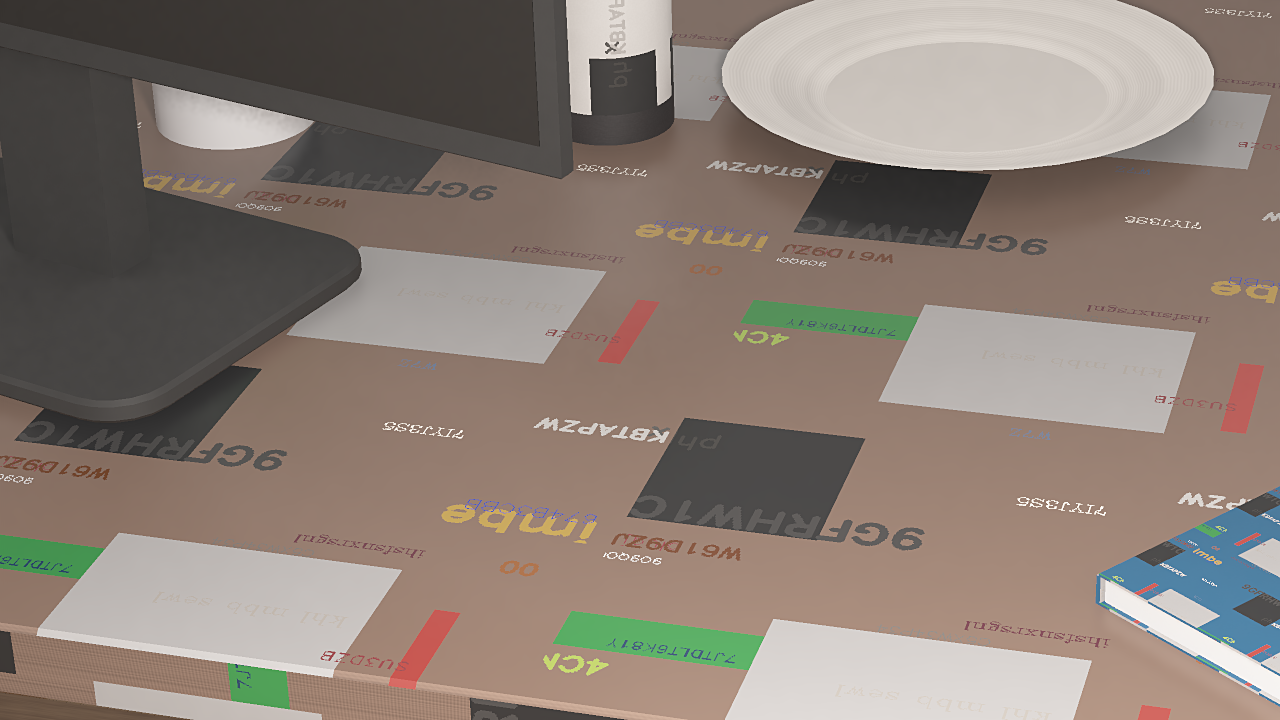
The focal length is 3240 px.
Which has the larger distance to the camera, pixel (678, 681) or the plate at (968, 80)?

the plate at (968, 80)

Which has the larger distance to the camera, pixel (95, 270) or pixel (46, 700)?

pixel (46, 700)

Which has the larger distance to the camera, pixel (730, 74) or pixel (11, 688)?

pixel (730, 74)

Which has the larger distance to the camera, pixel (38, 400) or pixel (140, 94)?

pixel (140, 94)

So how far is the plate at (968, 80) from pixel (38, 400)?

about 0.49 metres

Straight-line distance, pixel (11, 688) to pixel (678, 681)?

about 0.24 metres

